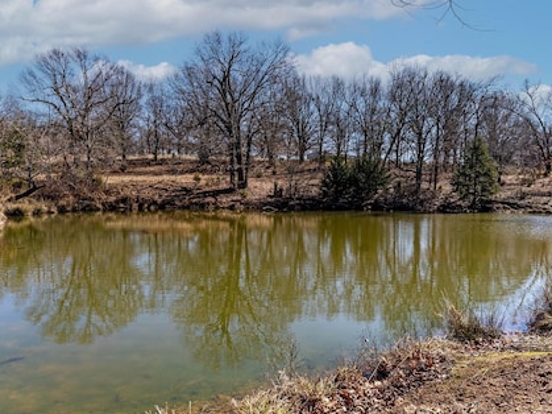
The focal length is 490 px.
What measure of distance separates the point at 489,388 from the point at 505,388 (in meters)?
0.15

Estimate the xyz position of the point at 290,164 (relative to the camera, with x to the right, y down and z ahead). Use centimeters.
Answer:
(136, -390, 4513)

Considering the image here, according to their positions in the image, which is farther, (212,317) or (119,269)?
(119,269)

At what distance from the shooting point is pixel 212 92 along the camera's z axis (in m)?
38.6

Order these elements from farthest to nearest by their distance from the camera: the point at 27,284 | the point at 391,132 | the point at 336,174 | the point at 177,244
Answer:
the point at 391,132 → the point at 336,174 → the point at 177,244 → the point at 27,284

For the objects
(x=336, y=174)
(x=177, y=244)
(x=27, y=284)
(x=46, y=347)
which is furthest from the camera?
(x=336, y=174)

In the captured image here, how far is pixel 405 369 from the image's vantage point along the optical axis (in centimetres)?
593

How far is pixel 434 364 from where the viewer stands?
5.88 metres

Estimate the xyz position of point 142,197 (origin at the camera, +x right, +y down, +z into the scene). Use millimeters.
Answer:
(-9501, -698, 35829)

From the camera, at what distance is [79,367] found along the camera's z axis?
755 cm

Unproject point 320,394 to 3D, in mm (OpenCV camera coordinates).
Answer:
(498, 2075, 5405)

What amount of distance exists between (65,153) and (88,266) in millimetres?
23346

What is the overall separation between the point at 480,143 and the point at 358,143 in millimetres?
12657

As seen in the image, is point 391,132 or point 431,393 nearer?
point 431,393

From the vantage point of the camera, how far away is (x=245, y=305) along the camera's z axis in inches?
427

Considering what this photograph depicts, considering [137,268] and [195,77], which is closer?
[137,268]

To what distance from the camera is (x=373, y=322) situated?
918 centimetres

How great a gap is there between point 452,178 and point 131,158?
1251 inches

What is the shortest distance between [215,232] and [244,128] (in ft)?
52.3

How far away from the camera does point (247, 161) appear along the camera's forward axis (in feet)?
122

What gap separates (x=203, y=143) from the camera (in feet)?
127

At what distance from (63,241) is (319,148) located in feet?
100

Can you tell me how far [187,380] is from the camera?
687cm
